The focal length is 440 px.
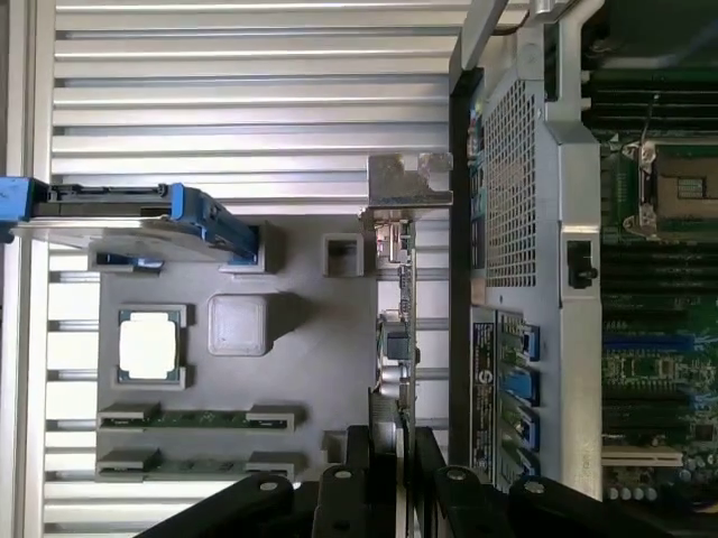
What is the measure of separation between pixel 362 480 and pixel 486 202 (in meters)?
0.23

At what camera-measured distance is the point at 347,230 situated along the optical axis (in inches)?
13.55

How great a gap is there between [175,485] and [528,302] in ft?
0.99

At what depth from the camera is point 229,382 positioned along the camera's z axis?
337 mm

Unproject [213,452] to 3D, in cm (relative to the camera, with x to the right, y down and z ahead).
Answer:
(-11.0, 13.6, 33.4)

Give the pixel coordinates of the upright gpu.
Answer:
(395, 336)

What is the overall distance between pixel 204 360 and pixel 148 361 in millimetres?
39

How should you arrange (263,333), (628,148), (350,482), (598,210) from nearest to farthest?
(350,482)
(598,210)
(263,333)
(628,148)

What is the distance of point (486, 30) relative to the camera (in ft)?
0.83

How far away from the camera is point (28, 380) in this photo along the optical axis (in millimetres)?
349

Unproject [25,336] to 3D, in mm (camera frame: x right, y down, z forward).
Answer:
(-267, 50, 350)

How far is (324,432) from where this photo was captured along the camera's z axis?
0.34 metres

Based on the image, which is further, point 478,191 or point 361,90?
point 361,90

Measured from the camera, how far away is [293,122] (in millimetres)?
354

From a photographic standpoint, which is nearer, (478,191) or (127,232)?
(127,232)

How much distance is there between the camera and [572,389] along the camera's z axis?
0.574 feet

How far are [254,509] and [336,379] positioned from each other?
0.821 feet

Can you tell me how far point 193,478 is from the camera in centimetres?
32.5
